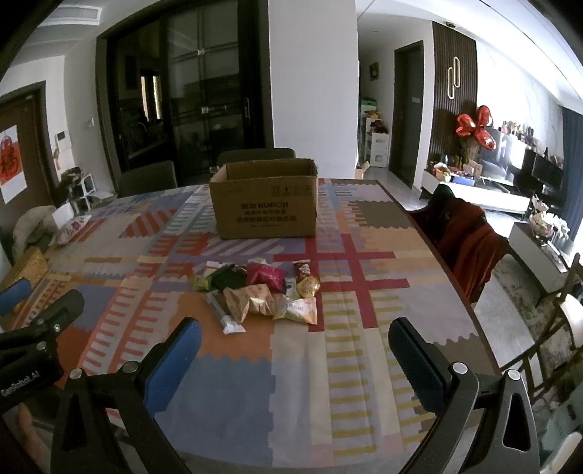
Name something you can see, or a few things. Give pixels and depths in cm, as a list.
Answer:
- cardboard box [265,202]: 48.4 cm

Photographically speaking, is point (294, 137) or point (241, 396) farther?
point (294, 137)

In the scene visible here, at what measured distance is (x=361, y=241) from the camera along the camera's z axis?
51.7 cm

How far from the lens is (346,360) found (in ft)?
0.917

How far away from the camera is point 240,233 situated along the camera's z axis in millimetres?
532

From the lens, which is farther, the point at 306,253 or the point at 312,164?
the point at 312,164

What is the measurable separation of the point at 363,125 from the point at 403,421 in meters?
4.194

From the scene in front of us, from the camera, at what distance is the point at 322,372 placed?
0.875 ft

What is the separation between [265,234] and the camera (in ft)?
1.747

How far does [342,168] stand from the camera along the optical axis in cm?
165.2

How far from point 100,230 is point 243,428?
0.863 m

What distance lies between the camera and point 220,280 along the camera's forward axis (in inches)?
16.08

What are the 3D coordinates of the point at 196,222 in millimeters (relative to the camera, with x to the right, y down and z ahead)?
(-281, -46, 635)

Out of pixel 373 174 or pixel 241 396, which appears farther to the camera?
pixel 373 174

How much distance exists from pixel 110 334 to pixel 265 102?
155.4 cm

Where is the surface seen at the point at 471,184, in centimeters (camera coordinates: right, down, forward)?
(203.3, -63.1, 195.6)

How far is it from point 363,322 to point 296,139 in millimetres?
1465

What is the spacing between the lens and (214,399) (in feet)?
0.761
